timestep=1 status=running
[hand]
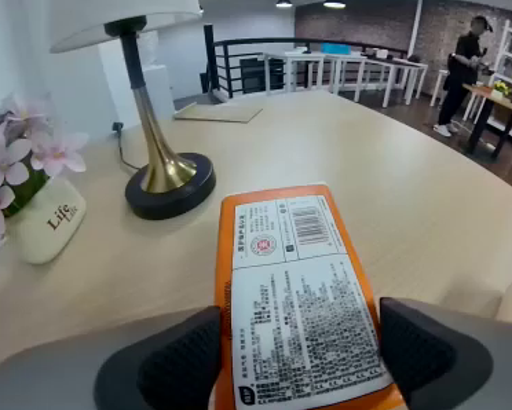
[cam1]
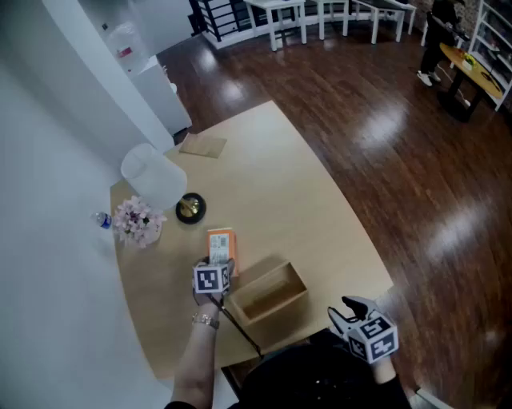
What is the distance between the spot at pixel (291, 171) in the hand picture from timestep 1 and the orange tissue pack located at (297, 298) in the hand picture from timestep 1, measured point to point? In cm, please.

approx. 23.0 cm

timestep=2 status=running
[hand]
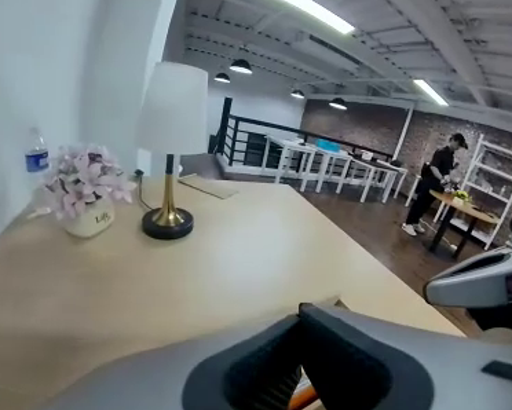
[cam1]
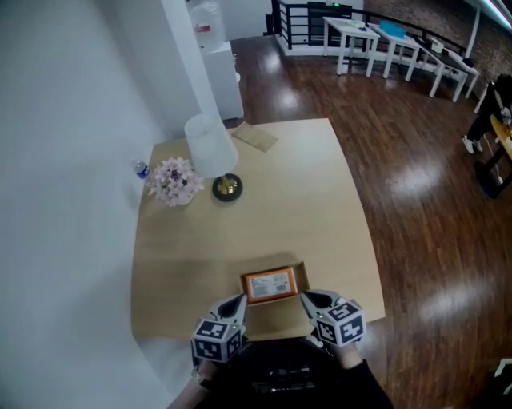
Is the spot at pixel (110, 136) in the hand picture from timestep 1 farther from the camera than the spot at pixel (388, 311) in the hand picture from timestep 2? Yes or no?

yes

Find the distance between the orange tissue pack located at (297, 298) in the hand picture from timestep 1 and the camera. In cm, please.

approx. 9.8 cm

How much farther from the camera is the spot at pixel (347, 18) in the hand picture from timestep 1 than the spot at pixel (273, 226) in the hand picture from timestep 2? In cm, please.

302.0 cm

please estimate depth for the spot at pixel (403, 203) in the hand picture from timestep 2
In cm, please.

approx. 391.2 cm

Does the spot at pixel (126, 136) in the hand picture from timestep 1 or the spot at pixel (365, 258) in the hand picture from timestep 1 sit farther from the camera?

the spot at pixel (126, 136) in the hand picture from timestep 1

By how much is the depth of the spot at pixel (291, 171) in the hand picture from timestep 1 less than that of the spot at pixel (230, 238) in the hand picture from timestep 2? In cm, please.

23.0 cm

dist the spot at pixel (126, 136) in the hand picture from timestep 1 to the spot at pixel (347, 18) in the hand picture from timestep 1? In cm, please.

approx. 585.3 cm

